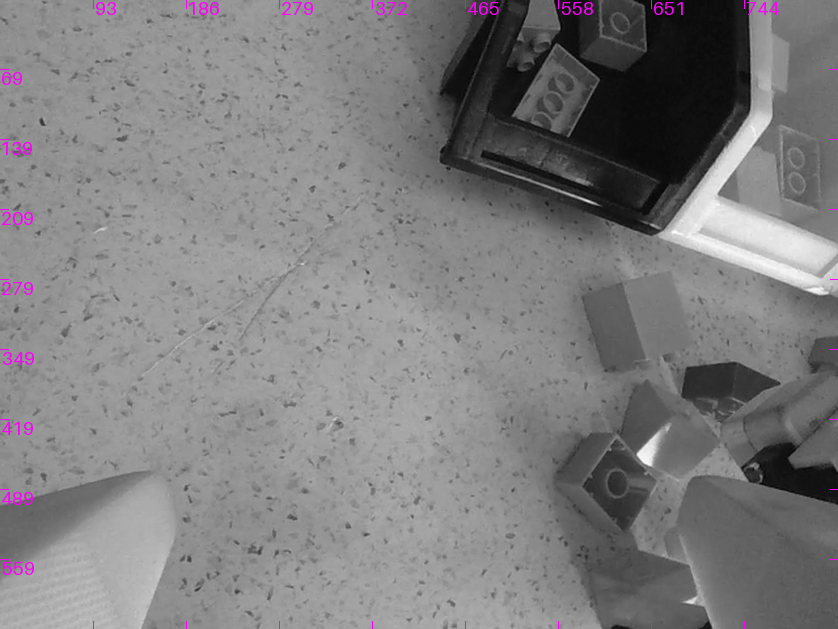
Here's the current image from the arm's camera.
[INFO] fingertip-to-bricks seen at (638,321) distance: 179 mm
